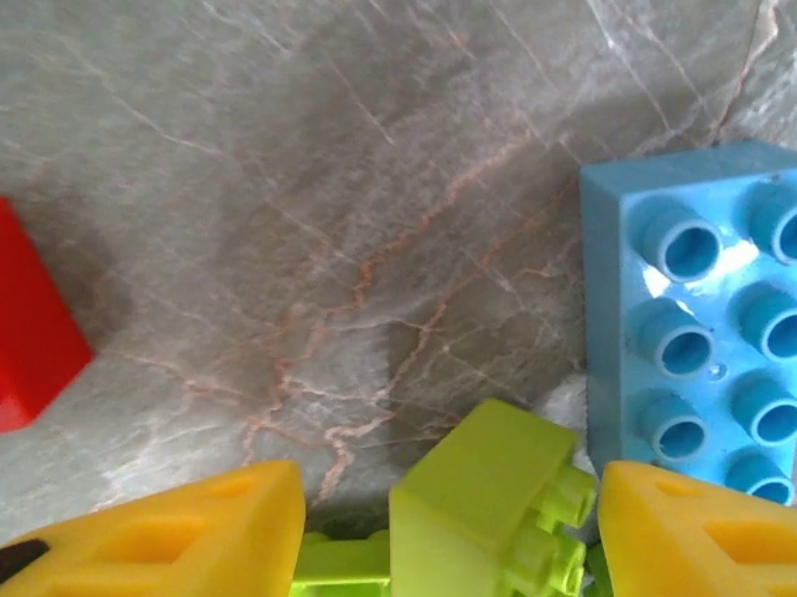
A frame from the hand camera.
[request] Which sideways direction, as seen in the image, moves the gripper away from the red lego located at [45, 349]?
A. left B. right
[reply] B.
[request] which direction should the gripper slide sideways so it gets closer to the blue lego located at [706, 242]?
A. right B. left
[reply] A.
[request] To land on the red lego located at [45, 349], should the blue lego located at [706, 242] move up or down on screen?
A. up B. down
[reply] B.
